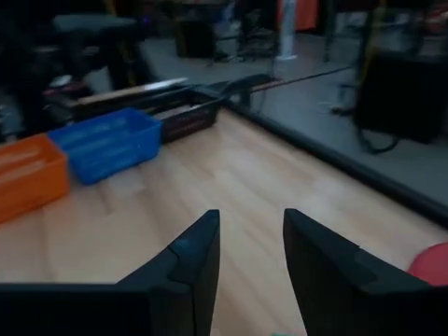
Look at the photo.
1. I need the width of the blue basket. Answer in mm. Roughly is fine. Digits only.
136
2. what depth is the blue basket at
Answer in mm. Roughly is fine. Digits only.
436
